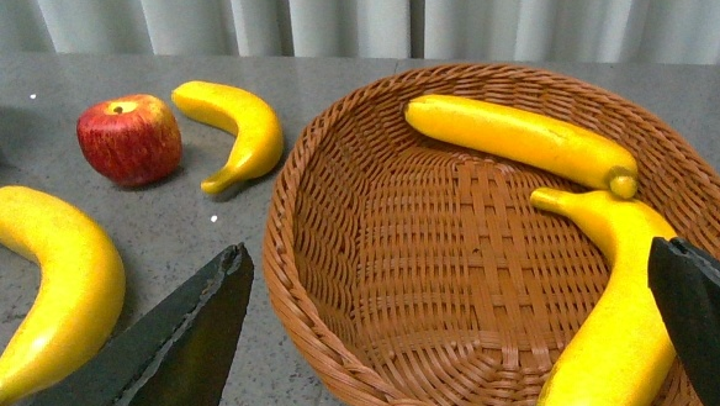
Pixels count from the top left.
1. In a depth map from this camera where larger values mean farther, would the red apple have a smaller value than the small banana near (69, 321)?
No.
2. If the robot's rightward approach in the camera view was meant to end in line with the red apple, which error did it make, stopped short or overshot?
Overshot.
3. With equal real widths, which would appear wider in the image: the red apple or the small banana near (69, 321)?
The small banana.
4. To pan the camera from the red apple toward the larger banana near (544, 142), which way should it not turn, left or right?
Left.
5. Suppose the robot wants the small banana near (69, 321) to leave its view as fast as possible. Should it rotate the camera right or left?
Right.
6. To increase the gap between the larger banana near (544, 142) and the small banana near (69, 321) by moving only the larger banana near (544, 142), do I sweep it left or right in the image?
Right.
